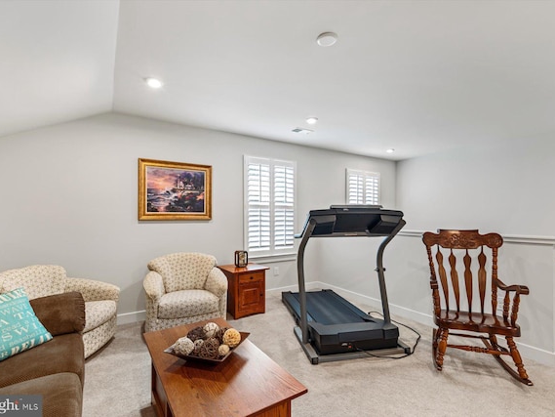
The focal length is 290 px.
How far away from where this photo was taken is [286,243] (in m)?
4.98

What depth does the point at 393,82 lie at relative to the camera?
8.80ft

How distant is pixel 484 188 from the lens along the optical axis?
498 centimetres

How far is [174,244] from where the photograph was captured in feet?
13.1

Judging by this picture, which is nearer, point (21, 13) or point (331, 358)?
point (21, 13)

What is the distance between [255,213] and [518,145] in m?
4.45

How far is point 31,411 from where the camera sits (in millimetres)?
1309

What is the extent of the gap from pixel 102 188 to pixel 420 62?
3.66 metres

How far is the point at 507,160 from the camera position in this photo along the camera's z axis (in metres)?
4.67

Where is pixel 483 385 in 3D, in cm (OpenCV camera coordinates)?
(157, 135, 213)

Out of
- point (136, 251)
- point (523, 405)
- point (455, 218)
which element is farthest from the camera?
point (455, 218)

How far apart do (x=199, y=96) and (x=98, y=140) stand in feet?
4.77

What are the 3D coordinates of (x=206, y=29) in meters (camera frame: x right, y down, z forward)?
(-0.49, -1.23, 1.98)

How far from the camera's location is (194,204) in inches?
163

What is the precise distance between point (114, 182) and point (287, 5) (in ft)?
9.71

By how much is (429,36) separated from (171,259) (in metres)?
3.49

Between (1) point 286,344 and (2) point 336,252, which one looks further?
(2) point 336,252

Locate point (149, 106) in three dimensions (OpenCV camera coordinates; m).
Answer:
(-1.51, -1.20, 3.43)

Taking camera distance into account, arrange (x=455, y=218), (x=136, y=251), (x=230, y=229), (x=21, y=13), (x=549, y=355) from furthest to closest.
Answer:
1. (x=455, y=218)
2. (x=230, y=229)
3. (x=136, y=251)
4. (x=549, y=355)
5. (x=21, y=13)

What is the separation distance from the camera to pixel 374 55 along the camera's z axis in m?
2.23

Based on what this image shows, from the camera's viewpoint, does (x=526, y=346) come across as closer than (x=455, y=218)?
Yes

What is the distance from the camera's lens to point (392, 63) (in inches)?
92.5

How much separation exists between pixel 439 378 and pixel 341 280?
2.37 m
